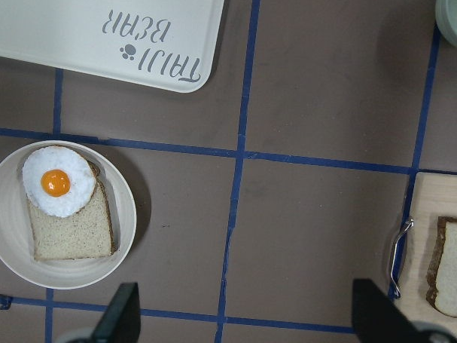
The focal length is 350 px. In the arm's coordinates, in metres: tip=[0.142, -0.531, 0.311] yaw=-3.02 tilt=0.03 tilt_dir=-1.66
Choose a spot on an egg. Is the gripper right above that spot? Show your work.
Egg: at (58, 176)
Spot straight below the gripper: (225, 186)
Gap right in the picture: about -0.213 m
Gap up in the picture: about 0.022 m
Picture right, in the arm's axes = (cos(yaw), sin(yaw)) = (cos(-3.02), sin(-3.02)) = (-0.993, -0.121)
Picture up, in the arm's axes = (-sin(yaw), cos(yaw)) = (0.121, -0.993)
Move = gap right * picture right + gap up * picture up = -0.213 * (-0.993, -0.121) + 0.022 * (0.121, -0.993) = (0.214, 0.004) m
Goal = tip + move = (0.142, -0.531) + (0.214, 0.004) = (0.356, -0.527) m
Length of the move = sqrt(0.214^2 + 0.004^2) = 0.214 m
Lined up (within 0.02 m)? 0.214 >= 0.02, so no
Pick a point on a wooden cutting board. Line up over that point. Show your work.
Wooden cutting board: at (434, 200)
Spot straight below the gripper: (225, 186)
Gap right in the picture: about 0.278 m
Gap up in the picture: about -0.022 m
Picture right, in the arm's axes = (cos(yaw), sin(yaw)) = (cos(-3.02), sin(-3.02)) = (-0.993, -0.121)
Picture up, in the arm's axes = (-sin(yaw), cos(yaw)) = (0.121, -0.993)
Move = gap right * picture right + gap up * picture up = 0.278 * (-0.993, -0.121) + (-0.022) * (0.121, -0.993) = (-0.279, -0.012) m
Goal = tip + move = (0.142, -0.531) + (-0.279, -0.012) = (-0.137, -0.543) m
Length of the move = sqrt((-0.279)^2 + (-0.012)^2) = 0.279 m
Lined up already (within 0.02 m)? 0.279 >= 0.02, so no
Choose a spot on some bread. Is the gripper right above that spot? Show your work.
Bread: at (443, 267)
Spot straight below the gripper: (225, 186)
Gap right in the picture: about 0.286 m
Gap up in the picture: about -0.111 m
Picture right, in the arm's axes = (cos(yaw), sin(yaw)) = (cos(-3.02), sin(-3.02)) = (-0.993, -0.121)
Picture up, in the arm's axes = (-sin(yaw), cos(yaw)) = (0.121, -0.993)
Move = gap right * picture right + gap up * picture up = 0.286 * (-0.993, -0.121) + (-0.111) * (0.121, -0.993) = (-0.297, 0.076) m
Goal = tip + move = (0.142, -0.531) + (-0.297, 0.076) = (-0.155, -0.455) m
Length of the move = sqrt((-0.297)^2 + 0.076^2) = 0.307 m
Lined up (within 0.02 m)? 0.307 >= 0.02, so no
